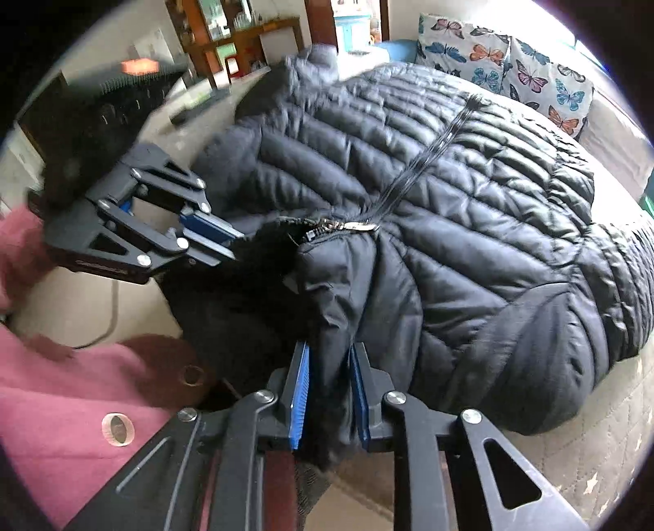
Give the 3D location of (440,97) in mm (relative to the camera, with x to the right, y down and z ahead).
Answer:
(154, -255, 252)

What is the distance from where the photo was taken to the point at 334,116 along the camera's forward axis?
8.84 inches

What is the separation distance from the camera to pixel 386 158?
7.65 inches

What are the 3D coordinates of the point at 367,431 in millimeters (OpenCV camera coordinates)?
(11, 44, 65)

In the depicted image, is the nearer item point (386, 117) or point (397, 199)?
point (397, 199)

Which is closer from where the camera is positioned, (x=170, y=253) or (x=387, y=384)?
(x=387, y=384)

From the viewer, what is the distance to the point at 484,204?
0.169 metres

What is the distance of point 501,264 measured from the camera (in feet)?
0.456

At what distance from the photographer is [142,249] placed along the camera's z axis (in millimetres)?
117

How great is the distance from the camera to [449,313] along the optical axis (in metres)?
0.131

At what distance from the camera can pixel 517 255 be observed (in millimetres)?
139

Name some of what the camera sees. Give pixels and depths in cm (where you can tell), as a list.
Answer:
- wooden shelf (245, 36)
- black quilted puffer jacket (469, 204): 17.0 cm

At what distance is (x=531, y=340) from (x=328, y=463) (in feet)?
0.431

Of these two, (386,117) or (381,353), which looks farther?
(386,117)

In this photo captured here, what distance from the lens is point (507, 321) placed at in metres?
0.118

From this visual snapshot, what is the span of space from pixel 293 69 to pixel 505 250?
1.152 ft
